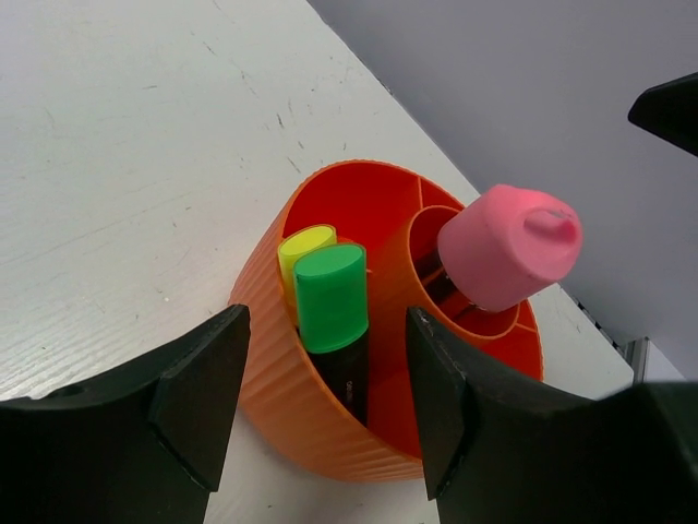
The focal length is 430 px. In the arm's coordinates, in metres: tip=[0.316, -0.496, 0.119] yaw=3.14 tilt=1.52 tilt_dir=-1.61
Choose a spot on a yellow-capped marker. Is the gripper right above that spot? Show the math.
Yellow-capped marker: pixel (321, 235)
Spot straight below the gripper: (325, 314)
Error right in the image ≈ -0.007 m
Error up in the image ≈ 0.028 m
Image right, in the arm's axes = (cos(yaw), sin(yaw)) = (cos(3.14), sin(3.14)) = (-1.000, 0.002)
Image up, in the arm's axes = (-sin(yaw), cos(yaw)) = (-0.002, -1.000)
Move = error right × image right + error up × image up = -0.007 × (-1.000, 0.002) + 0.028 × (-0.002, -1.000) = (0.007, -0.028) m
New position = tip + move = (0.316, -0.496) + (0.007, -0.028) = (0.323, -0.524) m
Distance to move = √(0.007² + (-0.028)²) = 0.029 m
Lined up (within 0.02 m)? 0.029 ≥ 0.02, so no
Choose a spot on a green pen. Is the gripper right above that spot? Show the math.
Green pen: pixel (331, 273)
Spot straight below the gripper: (325, 314)
Error right in the image ≈ -0.010 m
Error up in the image ≈ 0.001 m
Image right, in the arm's axes = (cos(yaw), sin(yaw)) = (cos(3.14), sin(3.14)) = (-1.000, 0.002)
Image up, in the arm's axes = (-sin(yaw), cos(yaw)) = (-0.002, -1.000)
Move = error right × image right + error up × image up = -0.010 × (-1.000, 0.002) + 0.001 × (-0.002, -1.000) = (0.010, -0.001) m
New position = tip + move = (0.316, -0.496) + (0.010, -0.001) = (0.326, -0.497) m
Distance to move = √(0.010² + (-0.001)²) = 0.010 m
Lined up (within 0.02 m)? 0.010 < 0.02, so yes
